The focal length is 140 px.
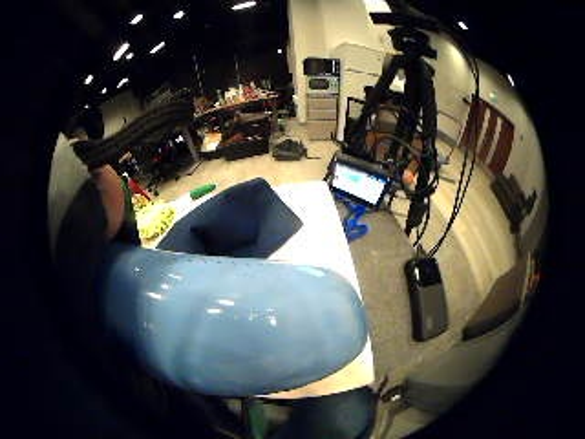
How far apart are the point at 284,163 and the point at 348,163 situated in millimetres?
1393

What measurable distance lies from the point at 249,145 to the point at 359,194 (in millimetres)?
1747

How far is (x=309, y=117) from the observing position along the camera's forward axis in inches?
64.32

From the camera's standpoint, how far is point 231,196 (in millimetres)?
210

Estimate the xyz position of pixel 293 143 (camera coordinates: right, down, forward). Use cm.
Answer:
(-4.4, -86.5, 164.5)

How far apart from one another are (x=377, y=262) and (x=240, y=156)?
6.473 ft

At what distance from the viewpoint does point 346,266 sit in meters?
0.213

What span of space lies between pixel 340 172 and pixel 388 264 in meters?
0.208

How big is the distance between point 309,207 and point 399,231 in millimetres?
206

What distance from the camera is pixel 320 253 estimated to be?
0.237m

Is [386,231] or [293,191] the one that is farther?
[293,191]

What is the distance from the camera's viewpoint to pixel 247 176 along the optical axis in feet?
4.921

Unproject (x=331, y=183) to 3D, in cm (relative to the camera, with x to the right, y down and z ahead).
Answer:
(8.5, -6.7, 32.6)

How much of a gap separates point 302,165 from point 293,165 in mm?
105

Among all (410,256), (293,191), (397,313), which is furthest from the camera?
(293,191)

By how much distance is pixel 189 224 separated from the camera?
14.2 cm

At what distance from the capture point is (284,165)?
151.9cm

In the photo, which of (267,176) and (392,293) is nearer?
(392,293)

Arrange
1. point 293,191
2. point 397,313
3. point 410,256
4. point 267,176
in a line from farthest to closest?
point 267,176, point 293,191, point 410,256, point 397,313

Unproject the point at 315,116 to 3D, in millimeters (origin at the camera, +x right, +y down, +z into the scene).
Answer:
(247, -1273, 1599)

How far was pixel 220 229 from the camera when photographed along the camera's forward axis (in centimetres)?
17.9

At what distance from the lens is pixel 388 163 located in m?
0.238

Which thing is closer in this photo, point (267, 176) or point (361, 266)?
point (361, 266)
